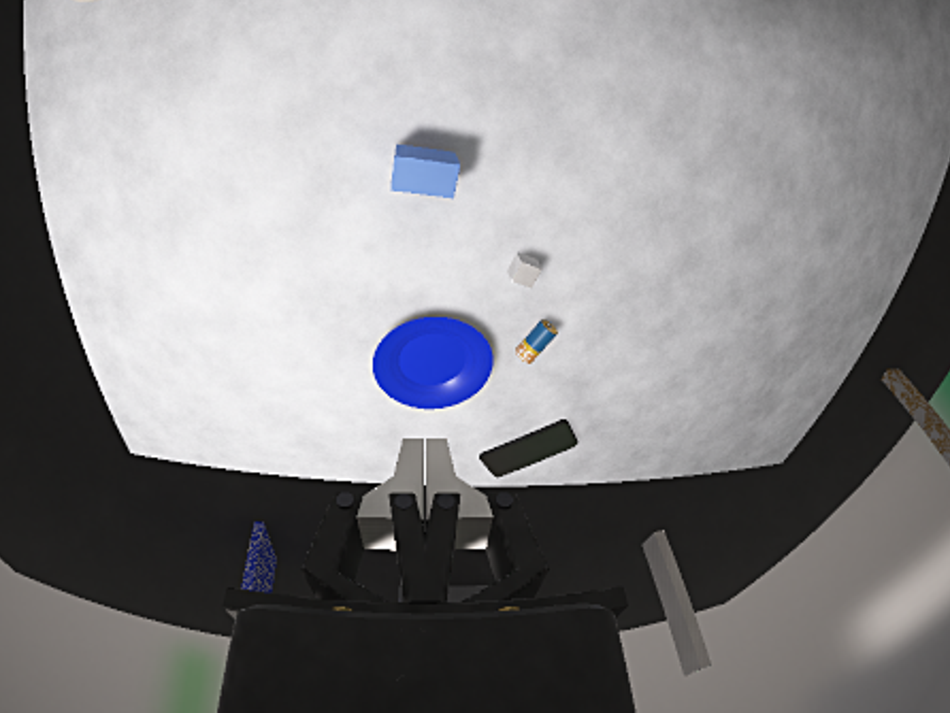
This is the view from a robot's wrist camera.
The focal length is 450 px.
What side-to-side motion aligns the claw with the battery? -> For the battery: 12.5 cm to the right.
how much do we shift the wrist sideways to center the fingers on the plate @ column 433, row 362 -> Around 0.7 cm to the right.
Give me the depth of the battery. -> Its depth is about 50.8 cm.
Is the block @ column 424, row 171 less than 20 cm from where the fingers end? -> no
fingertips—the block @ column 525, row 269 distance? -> I estimate 34.5 cm.
